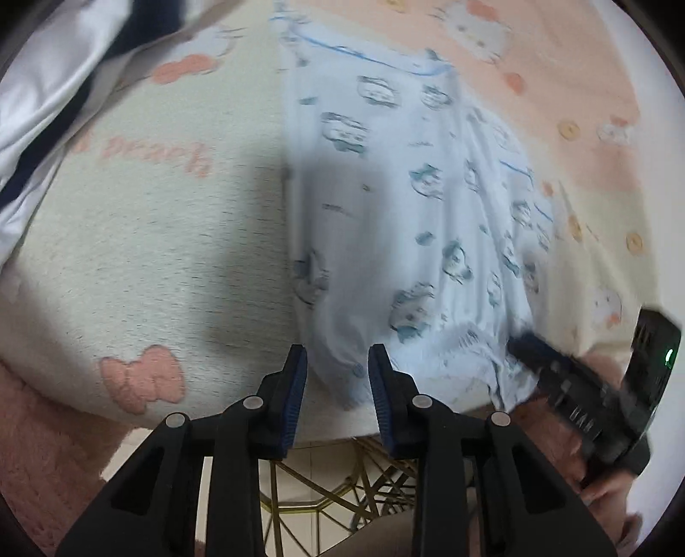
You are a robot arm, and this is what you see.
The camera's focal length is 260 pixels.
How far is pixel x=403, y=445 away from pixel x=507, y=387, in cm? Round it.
Approximately 19 centimetres.
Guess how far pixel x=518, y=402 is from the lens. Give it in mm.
The depth is 185 millimetres.
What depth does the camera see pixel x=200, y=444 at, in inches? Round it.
2 inches from the camera.
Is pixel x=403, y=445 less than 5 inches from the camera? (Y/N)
Y
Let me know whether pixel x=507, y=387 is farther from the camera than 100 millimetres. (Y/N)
Y
